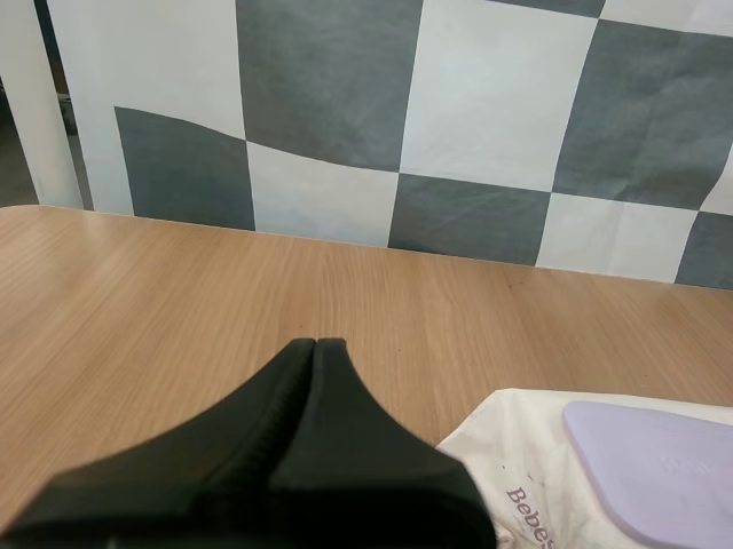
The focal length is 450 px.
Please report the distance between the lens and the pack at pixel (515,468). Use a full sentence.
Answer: The pack at pixel (515,468) appears at a camera distance of 217 mm.
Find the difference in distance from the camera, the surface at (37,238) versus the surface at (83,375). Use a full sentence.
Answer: With the surface at (83,375) set to zero depth, the surface at (37,238) sits at 122 mm.
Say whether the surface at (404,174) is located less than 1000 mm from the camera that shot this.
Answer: Yep
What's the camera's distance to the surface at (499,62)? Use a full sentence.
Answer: Along the camera's viewing axis, the surface at (499,62) is 400 mm out.
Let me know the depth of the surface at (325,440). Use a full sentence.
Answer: The surface at (325,440) has a depth from the camera of 69 mm.
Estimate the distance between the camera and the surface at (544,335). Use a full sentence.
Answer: The surface at (544,335) appears at a camera distance of 368 mm.
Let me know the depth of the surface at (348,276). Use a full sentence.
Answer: The surface at (348,276) lies at roughly 408 mm from the camera.
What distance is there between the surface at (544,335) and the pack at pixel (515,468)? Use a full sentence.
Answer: Between the surface at (544,335) and the pack at pixel (515,468), the distance is 173 mm.
